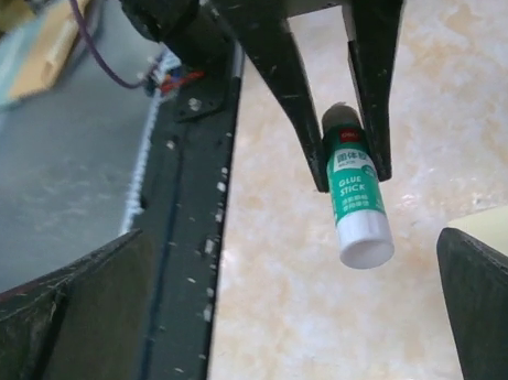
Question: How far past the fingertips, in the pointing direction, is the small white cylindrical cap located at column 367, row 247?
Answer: 0.6 centimeters

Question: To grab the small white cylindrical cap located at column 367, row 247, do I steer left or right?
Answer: Right

